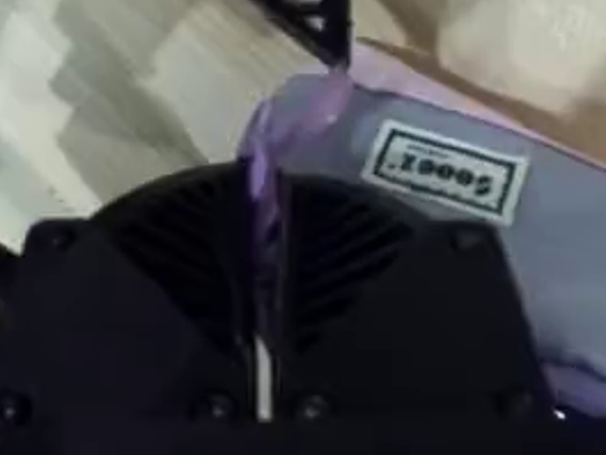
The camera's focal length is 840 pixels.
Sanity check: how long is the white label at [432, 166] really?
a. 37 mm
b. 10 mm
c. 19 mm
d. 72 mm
a
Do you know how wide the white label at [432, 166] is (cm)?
1.6 cm
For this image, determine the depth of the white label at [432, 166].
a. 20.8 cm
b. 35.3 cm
a
